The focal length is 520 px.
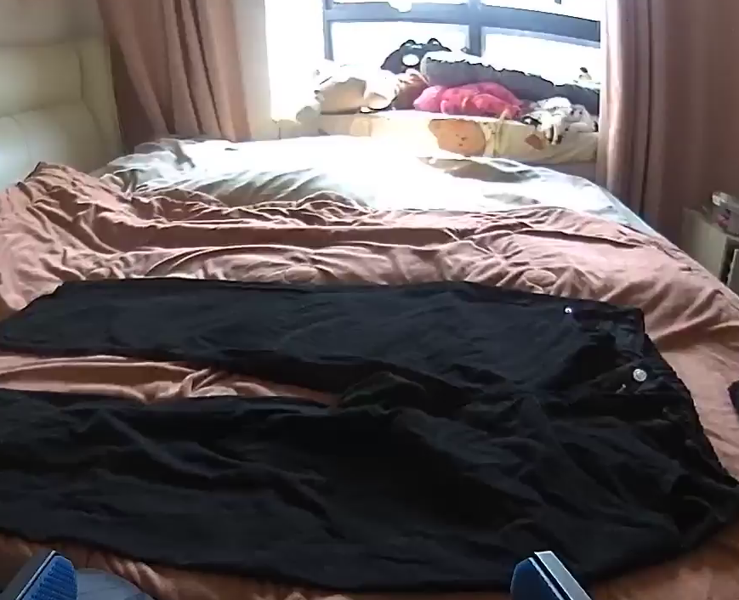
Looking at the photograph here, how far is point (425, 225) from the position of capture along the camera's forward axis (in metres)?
0.919

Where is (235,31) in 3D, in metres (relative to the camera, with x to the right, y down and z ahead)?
(-0.408, -0.942, 1.642)

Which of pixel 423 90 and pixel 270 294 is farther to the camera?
pixel 423 90

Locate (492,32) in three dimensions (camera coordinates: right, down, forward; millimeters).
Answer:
(536, -1127, 2006)

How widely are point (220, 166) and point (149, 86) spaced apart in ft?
2.288

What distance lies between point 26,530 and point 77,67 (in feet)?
6.016

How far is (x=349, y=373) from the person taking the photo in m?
0.515

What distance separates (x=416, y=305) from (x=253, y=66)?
1405mm

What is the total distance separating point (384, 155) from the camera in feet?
4.662

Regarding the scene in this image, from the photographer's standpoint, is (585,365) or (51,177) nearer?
(585,365)

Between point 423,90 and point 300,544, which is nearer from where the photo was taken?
point 300,544

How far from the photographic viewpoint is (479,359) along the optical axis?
533 mm

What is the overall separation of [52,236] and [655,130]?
1.893m

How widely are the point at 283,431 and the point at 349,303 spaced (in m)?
0.253

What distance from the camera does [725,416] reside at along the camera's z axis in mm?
468

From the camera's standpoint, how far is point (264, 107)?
1.776 m

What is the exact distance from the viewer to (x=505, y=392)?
46.8 centimetres

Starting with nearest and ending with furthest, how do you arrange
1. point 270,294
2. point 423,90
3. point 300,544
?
point 300,544, point 270,294, point 423,90

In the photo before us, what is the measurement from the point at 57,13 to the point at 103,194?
974 mm

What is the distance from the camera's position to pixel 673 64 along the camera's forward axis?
1618 mm

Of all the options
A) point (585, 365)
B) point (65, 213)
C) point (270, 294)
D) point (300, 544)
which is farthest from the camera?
point (65, 213)

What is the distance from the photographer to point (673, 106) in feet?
5.475

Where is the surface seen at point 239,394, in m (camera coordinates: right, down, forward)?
(-0.127, 0.092, 0.510)
